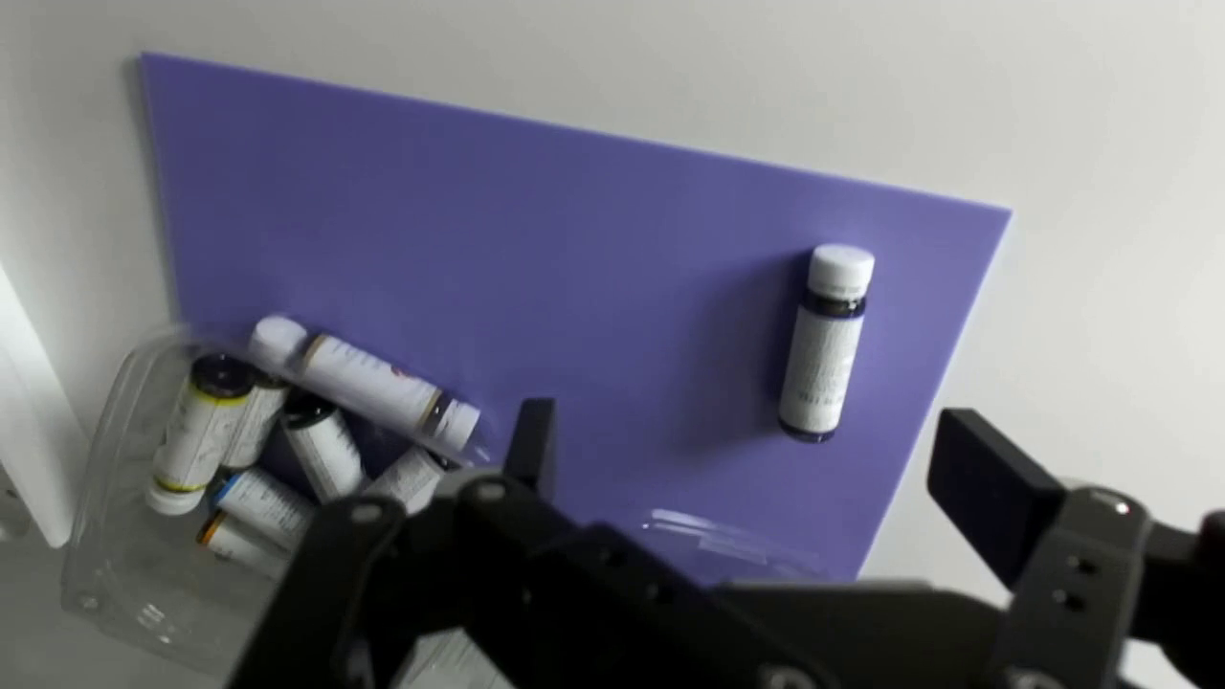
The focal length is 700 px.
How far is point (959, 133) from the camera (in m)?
0.25
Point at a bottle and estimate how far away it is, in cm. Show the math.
Pixel: (839, 266)
Opposite edges: (803, 440), (845, 245)
Size in the image = sqrt((845 - 803)**2 + (440 - 245)**2) = 199 px
Physical size ~ 7.7 cm
Depth = focal length * physical size / size in the image = 700 * 7.7 / 199 = 27.1 cm
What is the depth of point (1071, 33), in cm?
23.1
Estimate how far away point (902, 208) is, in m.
0.26
